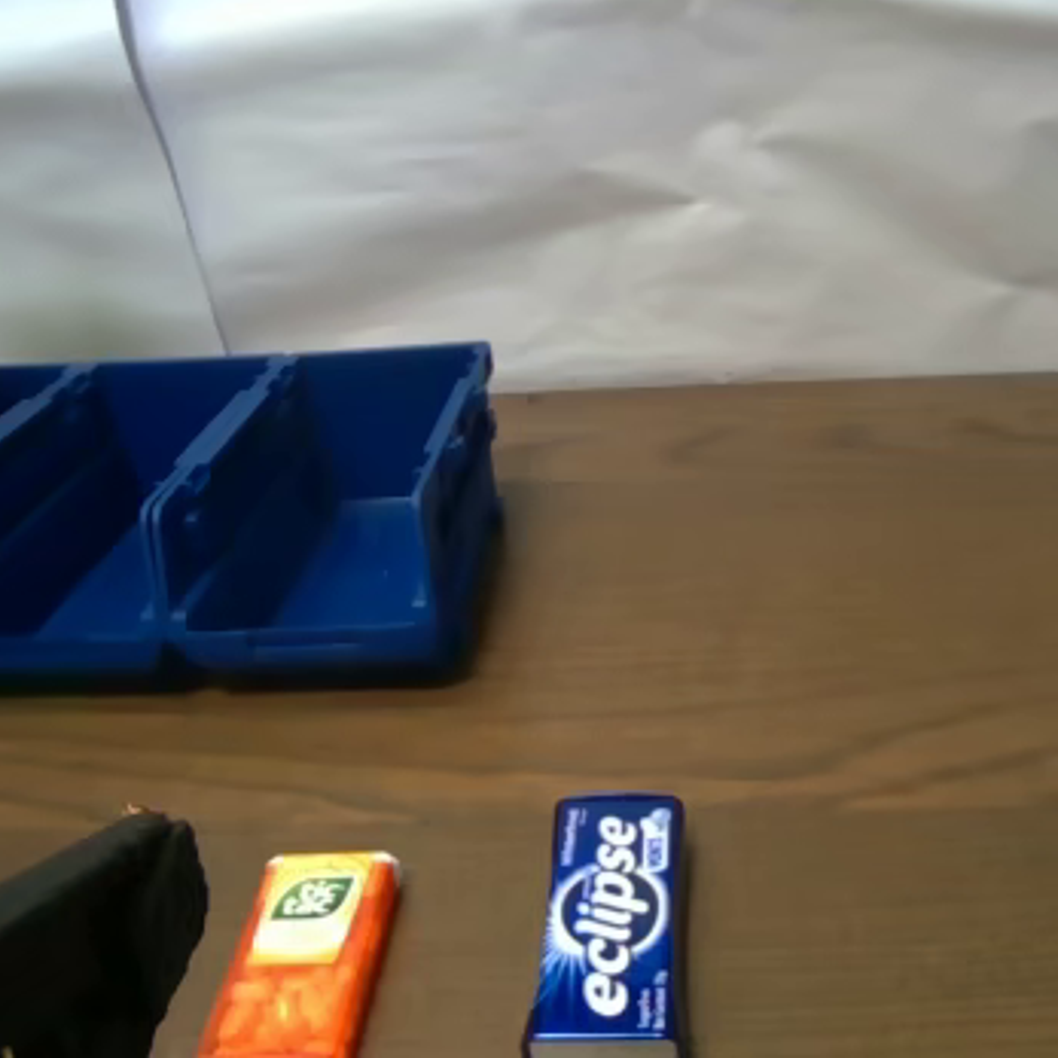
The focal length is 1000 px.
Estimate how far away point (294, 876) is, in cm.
28.6
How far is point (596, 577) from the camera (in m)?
0.444
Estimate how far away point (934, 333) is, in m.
0.592
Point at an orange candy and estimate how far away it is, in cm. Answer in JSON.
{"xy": [291, 1010], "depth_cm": 25.1}
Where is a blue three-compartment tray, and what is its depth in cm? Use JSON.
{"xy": [59, 519], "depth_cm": 44.4}
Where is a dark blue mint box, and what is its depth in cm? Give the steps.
Location: (608, 1010)
Edges: (547, 925), (684, 925)
Apparent span = 684 - 547 = 137 px
True span ≈ 3.6 cm
Distance from the camera = focal length × true span / apparent span = 1000 × 3.6 / 137 = 26.3 cm
